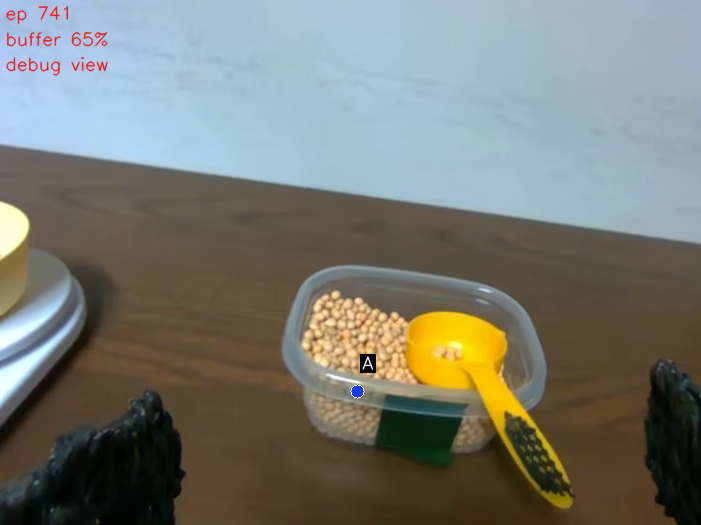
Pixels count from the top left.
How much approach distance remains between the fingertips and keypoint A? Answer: The approach depth from the fingertips to keypoint A is about 12.9 cm.
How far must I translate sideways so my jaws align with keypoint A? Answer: The side offset from the fingertips to keypoint A works out to 2.1 cm to the left.
